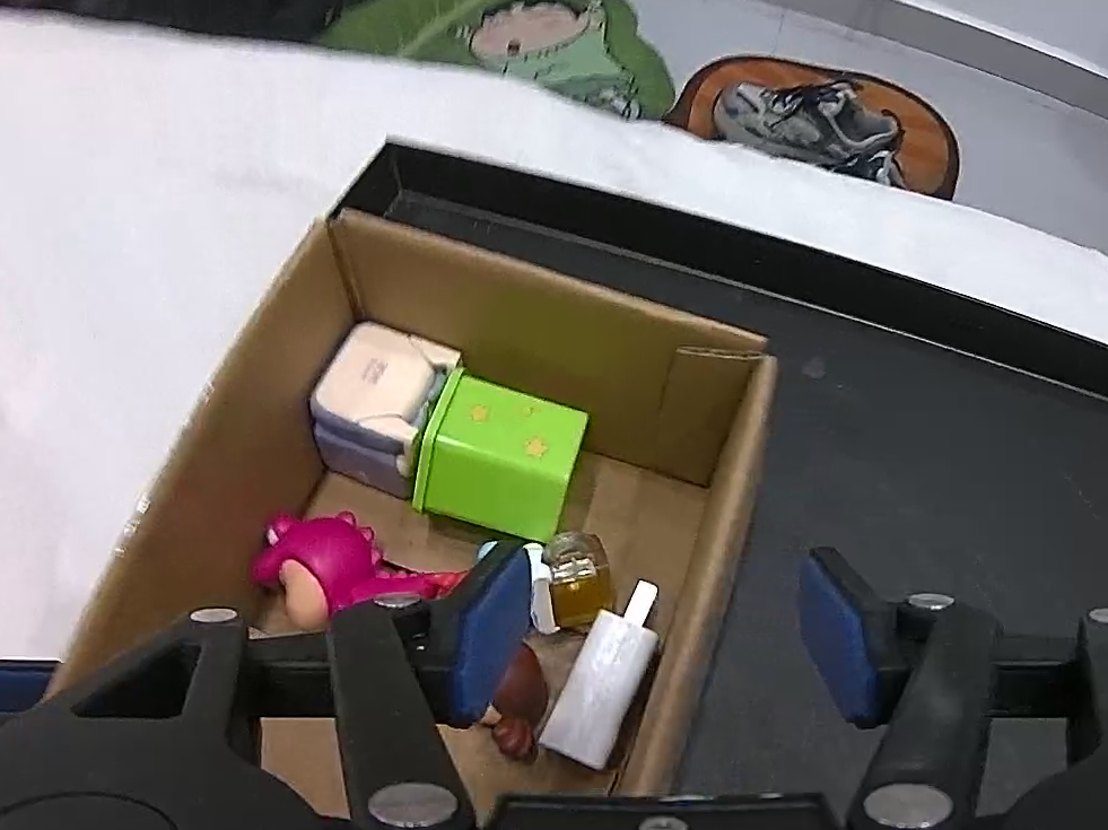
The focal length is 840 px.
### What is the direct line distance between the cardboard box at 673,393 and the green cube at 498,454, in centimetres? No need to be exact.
Roughly 6 centimetres.

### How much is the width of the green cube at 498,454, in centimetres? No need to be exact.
Close to 5 centimetres.

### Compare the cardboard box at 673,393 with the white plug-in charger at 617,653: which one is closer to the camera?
It's the white plug-in charger.

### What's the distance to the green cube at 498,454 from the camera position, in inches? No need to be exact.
Roughly 11 inches.

